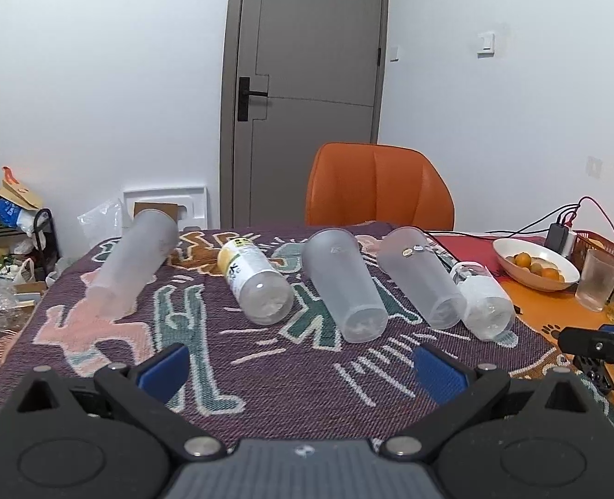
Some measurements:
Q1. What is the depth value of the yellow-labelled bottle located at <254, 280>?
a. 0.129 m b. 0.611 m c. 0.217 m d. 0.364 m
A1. d. 0.364 m

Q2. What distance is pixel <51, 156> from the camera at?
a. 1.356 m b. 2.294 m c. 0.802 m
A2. a. 1.356 m

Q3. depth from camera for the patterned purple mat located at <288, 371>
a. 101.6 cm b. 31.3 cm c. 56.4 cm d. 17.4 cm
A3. b. 31.3 cm

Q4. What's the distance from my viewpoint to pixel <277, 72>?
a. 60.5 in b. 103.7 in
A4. a. 60.5 in

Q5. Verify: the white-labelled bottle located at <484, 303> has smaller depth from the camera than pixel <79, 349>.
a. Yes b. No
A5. b. No

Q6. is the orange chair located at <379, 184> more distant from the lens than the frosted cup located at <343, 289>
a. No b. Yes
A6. b. Yes

